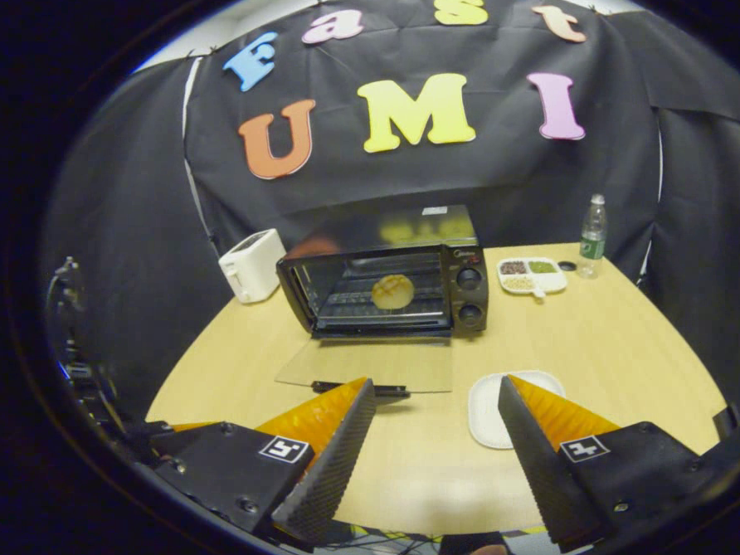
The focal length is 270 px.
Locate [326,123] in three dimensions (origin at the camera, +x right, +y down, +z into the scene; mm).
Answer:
(-179, -564, 731)

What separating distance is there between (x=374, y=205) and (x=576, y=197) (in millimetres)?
677

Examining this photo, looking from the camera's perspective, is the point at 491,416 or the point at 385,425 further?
the point at 385,425

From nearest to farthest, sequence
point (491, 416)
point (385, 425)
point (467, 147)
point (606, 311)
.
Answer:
point (491, 416), point (385, 425), point (606, 311), point (467, 147)

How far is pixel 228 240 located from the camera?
924 mm

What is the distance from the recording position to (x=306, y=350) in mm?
503

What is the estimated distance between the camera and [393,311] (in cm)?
47.9

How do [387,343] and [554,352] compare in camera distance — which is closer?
[554,352]

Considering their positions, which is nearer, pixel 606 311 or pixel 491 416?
pixel 491 416

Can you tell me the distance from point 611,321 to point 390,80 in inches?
38.20

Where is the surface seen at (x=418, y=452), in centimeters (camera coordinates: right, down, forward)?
(4.4, 24.9, 26.3)

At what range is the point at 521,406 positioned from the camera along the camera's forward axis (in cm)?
9.4

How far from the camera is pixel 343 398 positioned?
125 mm

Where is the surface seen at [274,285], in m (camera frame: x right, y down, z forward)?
(-0.283, 0.026, 0.743)

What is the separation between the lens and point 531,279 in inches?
19.72

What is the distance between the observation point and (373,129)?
727 mm

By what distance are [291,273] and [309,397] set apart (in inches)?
9.10

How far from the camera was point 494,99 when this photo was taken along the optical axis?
23.29 inches

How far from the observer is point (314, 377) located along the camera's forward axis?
0.434 metres

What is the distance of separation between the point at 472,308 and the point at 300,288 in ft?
0.948

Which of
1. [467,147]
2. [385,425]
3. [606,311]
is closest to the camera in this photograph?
[385,425]

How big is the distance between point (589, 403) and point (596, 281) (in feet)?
1.200

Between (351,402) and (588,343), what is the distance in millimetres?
417
